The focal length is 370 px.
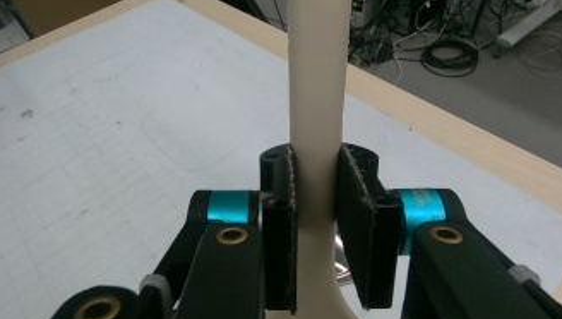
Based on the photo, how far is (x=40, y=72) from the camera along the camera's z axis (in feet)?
2.014

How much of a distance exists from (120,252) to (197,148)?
0.149 metres

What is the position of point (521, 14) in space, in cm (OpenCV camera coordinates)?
(109.9, -66.1, 170.2)

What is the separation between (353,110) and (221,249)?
42.6 centimetres

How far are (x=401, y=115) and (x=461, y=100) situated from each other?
108.2 centimetres

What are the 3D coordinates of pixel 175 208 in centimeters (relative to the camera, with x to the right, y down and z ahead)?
(-11.3, 5.3, 39.9)

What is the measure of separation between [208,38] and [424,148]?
0.400m

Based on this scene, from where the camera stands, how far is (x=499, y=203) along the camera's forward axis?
0.364m

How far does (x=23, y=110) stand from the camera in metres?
0.546

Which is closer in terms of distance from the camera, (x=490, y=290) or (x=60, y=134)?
(x=490, y=290)

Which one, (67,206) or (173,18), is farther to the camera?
(173,18)

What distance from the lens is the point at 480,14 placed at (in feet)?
5.080

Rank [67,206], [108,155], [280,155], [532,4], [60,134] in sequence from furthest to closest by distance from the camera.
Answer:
[532,4] → [60,134] → [108,155] → [67,206] → [280,155]

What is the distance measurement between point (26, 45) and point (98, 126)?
338 millimetres

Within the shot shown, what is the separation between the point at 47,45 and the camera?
67.4cm

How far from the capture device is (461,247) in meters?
0.065

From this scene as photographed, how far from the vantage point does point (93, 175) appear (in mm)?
444

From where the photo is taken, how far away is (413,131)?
1.434 ft

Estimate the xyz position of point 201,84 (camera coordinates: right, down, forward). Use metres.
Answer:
(-0.116, -0.109, 0.543)

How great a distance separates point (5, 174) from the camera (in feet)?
1.513

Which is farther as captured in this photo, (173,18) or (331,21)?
(173,18)

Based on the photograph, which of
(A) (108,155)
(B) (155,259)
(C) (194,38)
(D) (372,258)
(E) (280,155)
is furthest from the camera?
(C) (194,38)

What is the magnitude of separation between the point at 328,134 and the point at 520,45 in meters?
1.828
